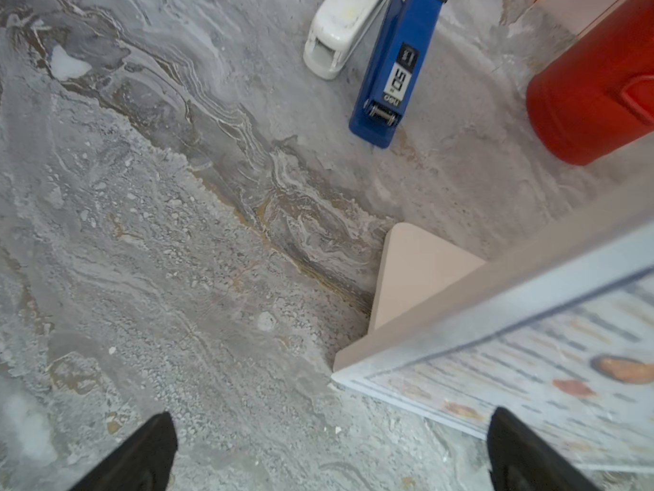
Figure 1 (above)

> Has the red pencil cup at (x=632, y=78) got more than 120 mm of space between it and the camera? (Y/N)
Y
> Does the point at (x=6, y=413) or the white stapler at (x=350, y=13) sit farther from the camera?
the white stapler at (x=350, y=13)
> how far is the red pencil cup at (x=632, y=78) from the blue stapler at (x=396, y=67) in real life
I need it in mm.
157 mm
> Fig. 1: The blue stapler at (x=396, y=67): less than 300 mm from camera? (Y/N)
Y
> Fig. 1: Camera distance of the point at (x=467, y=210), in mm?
239 mm
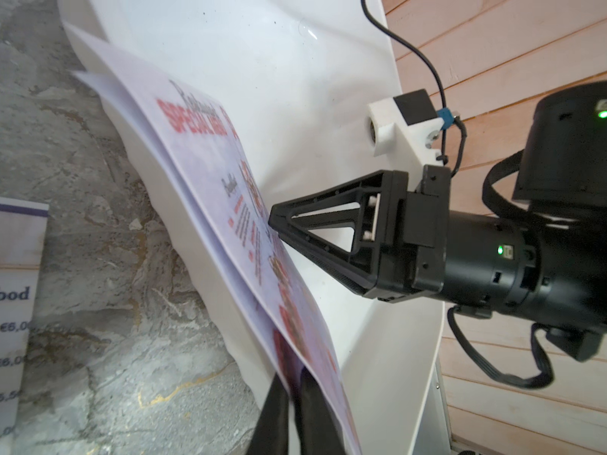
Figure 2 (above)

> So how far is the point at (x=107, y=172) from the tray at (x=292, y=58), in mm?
184 mm
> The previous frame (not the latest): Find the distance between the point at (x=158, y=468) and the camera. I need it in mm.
87 mm
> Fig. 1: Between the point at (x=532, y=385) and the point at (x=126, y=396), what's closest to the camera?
the point at (x=532, y=385)
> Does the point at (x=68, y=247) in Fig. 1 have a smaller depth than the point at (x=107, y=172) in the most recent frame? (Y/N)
N
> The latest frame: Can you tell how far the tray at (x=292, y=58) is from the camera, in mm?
235 mm
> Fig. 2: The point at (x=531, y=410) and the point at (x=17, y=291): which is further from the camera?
the point at (x=531, y=410)
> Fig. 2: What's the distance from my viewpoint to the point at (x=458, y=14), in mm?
358 mm
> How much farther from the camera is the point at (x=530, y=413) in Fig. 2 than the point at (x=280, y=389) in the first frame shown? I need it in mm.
246 mm
